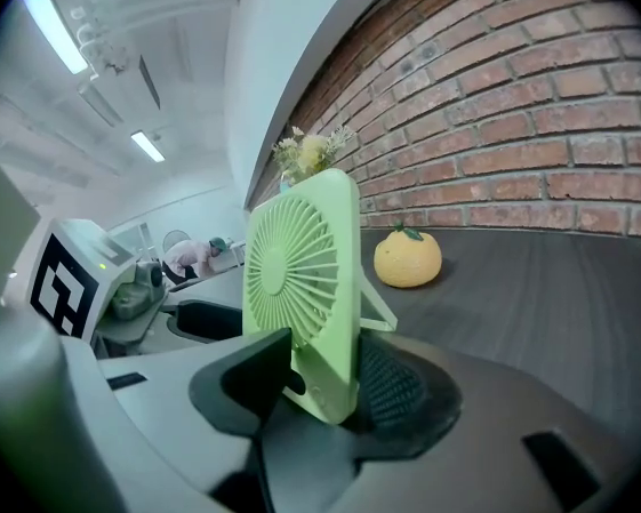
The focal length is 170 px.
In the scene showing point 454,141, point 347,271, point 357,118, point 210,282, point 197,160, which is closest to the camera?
point 347,271

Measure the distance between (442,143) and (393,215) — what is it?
26.8 centimetres

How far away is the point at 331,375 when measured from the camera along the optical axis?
0.09 m

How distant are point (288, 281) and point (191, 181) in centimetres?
496.4

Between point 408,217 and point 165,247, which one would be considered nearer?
point 408,217

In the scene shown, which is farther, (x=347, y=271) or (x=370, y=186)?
(x=370, y=186)

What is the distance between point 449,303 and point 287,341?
0.18 m

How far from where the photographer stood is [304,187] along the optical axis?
0.11 meters

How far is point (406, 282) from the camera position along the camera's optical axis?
0.22 meters

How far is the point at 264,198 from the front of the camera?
2.14 m

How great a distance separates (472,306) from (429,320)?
0.05m

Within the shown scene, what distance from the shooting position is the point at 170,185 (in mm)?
3265

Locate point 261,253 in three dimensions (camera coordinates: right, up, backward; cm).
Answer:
(-4.6, 0.2, -13.1)

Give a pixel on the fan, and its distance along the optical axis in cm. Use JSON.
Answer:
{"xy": [304, 291], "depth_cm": 10.4}

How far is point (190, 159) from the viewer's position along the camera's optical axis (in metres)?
3.33

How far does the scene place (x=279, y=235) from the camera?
0.391 ft

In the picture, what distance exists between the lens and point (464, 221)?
342 mm

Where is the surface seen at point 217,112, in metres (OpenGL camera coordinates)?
(-1.881, 2.561, -2.262)
